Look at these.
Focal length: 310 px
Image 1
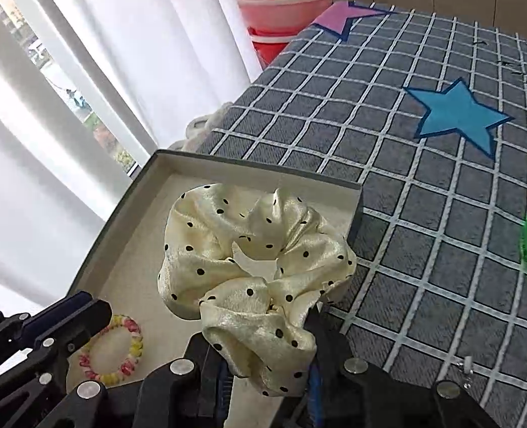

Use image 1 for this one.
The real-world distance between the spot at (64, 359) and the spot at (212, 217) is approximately 11 cm.
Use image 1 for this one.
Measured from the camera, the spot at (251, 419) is 18 cm away.
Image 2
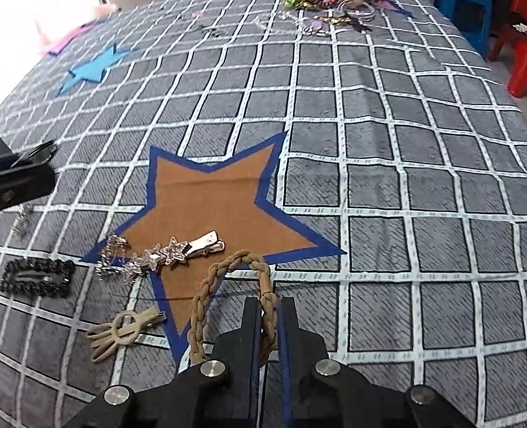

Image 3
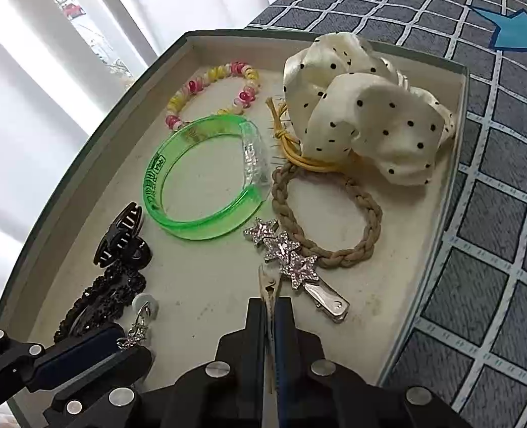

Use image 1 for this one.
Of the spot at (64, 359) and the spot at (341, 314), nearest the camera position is the spot at (64, 359).
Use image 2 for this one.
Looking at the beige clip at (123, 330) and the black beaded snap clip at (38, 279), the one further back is the black beaded snap clip.
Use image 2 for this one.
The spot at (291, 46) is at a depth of 30 cm.
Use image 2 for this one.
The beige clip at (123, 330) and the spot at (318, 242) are 12 cm apart.
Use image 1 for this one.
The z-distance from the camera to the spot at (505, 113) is 26 cm.
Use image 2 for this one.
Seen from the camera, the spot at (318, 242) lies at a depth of 17 cm.
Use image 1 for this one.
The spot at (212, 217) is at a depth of 12 cm.
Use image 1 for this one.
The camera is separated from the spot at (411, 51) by 35 cm.
